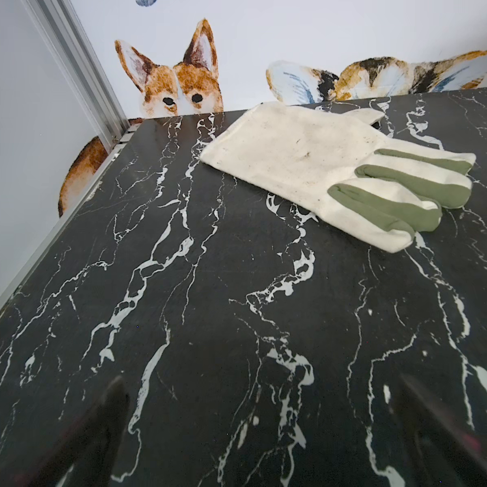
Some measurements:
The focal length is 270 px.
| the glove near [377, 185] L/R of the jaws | right |
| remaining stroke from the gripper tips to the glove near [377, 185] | 174 millimeters |
